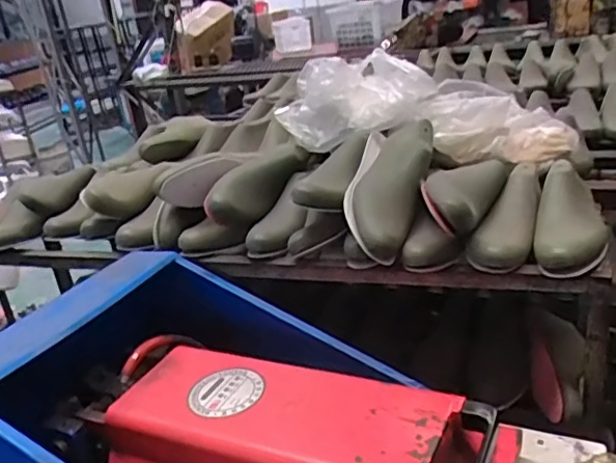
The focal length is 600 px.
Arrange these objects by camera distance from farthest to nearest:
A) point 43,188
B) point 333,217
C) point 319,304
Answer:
point 319,304 > point 43,188 > point 333,217

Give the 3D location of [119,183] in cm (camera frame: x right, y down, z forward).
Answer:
(-33.9, -8.7, 108.9)

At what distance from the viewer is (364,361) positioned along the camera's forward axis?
2.976 feet

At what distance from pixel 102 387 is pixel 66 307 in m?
0.129

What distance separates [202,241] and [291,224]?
155mm

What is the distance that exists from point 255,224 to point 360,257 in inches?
8.95

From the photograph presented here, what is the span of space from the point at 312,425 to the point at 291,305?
2.264 feet

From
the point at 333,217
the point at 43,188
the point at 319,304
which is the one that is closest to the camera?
the point at 333,217

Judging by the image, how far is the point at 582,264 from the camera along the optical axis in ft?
2.578

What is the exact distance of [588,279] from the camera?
2.623 ft

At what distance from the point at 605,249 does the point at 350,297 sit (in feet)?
1.899

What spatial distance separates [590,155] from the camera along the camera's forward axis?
3.661ft

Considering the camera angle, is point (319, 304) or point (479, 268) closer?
point (479, 268)

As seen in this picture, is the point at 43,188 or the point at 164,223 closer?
the point at 164,223

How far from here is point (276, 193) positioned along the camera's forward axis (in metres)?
1.030

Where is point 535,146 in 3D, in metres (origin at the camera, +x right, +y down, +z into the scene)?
(0.386, -0.143, 1.025)

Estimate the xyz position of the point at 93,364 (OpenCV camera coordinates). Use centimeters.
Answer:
(-31.7, 19.7, 89.4)

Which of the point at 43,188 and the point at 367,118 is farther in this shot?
the point at 43,188

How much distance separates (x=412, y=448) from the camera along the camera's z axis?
636 mm

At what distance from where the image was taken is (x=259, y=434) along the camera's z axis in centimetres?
69.4

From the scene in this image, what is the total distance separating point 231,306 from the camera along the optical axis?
39.16 inches

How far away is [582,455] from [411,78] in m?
0.621

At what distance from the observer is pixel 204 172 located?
40.51 inches
